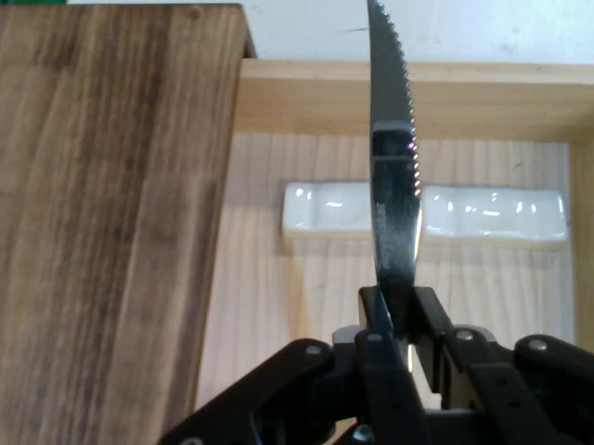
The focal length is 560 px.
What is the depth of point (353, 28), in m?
0.505
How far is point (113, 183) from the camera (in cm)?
36.4
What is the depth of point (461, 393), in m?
0.121
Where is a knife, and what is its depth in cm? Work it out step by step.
Location: (394, 166)
Opposite edges: (371, 180), (417, 178)
Size in the image = √((417 - 371)² + (180 - 178)²) = 46 px
True size ≈ 1.3 cm
Distance from the camera = focal length × true size / size in the image = 560 × 1.3 / 46 = 15.8 cm
